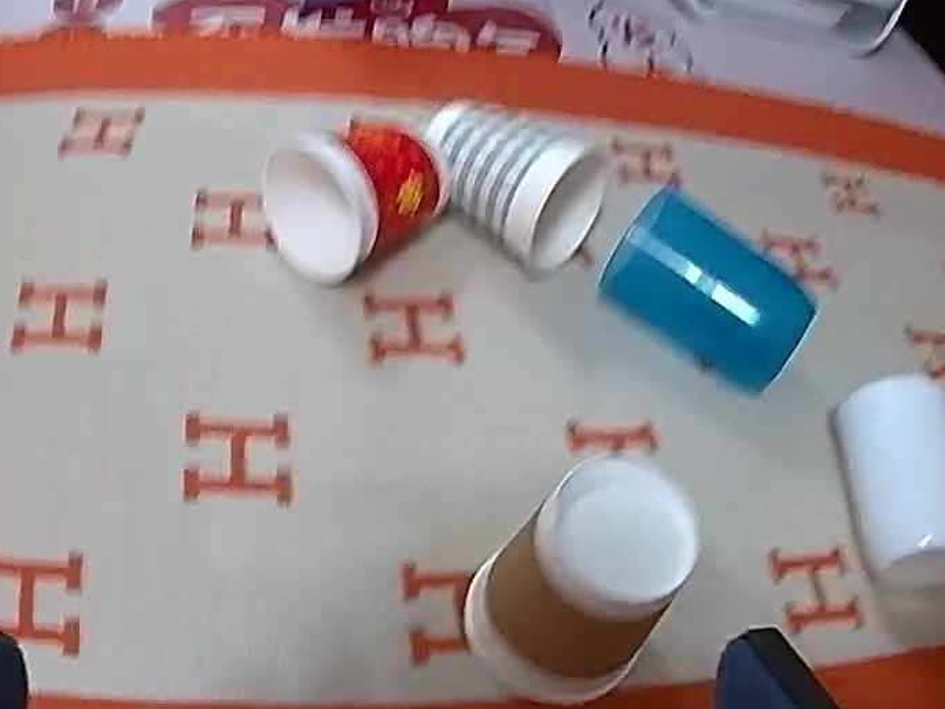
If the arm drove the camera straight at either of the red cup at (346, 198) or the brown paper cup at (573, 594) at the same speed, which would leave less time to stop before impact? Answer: the brown paper cup
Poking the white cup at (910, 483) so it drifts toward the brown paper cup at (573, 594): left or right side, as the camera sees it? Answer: right
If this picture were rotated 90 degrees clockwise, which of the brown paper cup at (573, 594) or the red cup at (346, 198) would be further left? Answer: the brown paper cup
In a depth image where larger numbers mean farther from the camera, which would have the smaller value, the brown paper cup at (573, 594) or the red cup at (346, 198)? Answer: the brown paper cup
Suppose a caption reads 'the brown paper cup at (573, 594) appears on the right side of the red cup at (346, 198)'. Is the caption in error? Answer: no
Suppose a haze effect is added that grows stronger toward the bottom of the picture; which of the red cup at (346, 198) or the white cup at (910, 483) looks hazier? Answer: the white cup
